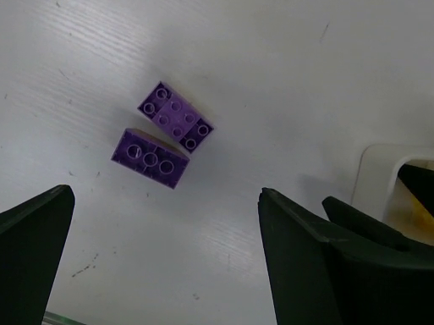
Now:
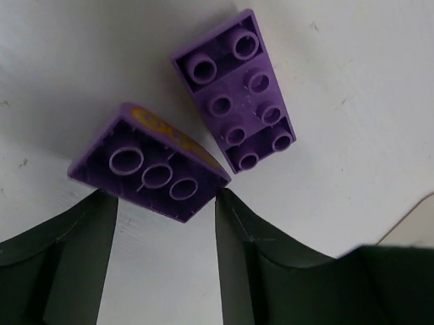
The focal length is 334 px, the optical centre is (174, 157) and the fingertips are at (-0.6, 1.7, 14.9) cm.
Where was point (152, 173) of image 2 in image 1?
[148, 158]
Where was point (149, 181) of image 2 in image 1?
[147, 162]
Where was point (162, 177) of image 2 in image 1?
[151, 159]
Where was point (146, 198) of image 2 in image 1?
[149, 173]
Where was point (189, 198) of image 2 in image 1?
[171, 173]
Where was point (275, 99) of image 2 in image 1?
[188, 111]
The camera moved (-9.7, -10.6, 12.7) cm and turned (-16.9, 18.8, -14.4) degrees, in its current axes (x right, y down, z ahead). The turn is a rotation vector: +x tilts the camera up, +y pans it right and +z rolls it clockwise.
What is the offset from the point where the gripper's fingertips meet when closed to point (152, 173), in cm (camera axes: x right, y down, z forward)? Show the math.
In image 1: (148, 158)
Lens distortion: small
With the camera's turn undone = (148, 158) rotated by (16.9, -18.8, 14.4) degrees = (41, 30)
Disparity in y = 30 - 173 = -143 px
Pixels from centre = 30 - 157 = -127 px
Depth = (focal length * move down - pixels from centre * move ahead) / disparity = (334 * (-10.6) - (-127) * 12.7) / (-143) = (-3540.4 - (-1612.9)) / (-143) = -1927.5 / (-143) = 13.5 cm
Right of the camera = (x - centre x) * depth / focal length = (152 - 174) * 13.5 / 334 = -0.9 cm
Down from the camera = (y - centre y) * depth / focal length = (173 - 157) * 13.5 / 334 = 0.6 cm
From the fingertips = (right, down, depth) - fingertips = (-0.9, 0.6, 13.5) - (-0.6, 1.7, 14.9) = (-0.3, -1.1, -1.4) cm
Would the fingertips close on that exact spot? maybe
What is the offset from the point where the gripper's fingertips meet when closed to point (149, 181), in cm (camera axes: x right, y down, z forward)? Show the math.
In image 1: (147, 162)
Lens distortion: small
With the camera's turn undone = (147, 162) rotated by (16.9, -18.8, 14.4) degrees = (39, 34)
Disparity in y = 34 - 181 = -147 px
Pixels from centre = 34 - 157 = -123 px
Depth = (focal length * move down - pixels from centre * move ahead) / disparity = (334 * (-10.6) - (-123) * 12.7) / (-147) = (-3540.4 - (-1562.1)) / (-147) = -1978.3 / (-147) = 13.5 cm
Right of the camera = (x - centre x) * depth / focal length = (149 - 174) * 13.5 / 334 = -1.0 cm
Down from the camera = (y - centre y) * depth / focal length = (181 - 157) * 13.5 / 334 = 1.0 cm
From the fingertips = (right, down, depth) - fingertips = (-1.0, 1.0, 13.5) - (-0.6, 1.7, 14.9) = (-0.4, -0.7, -1.4) cm
Would the fingertips close on that exact spot? maybe
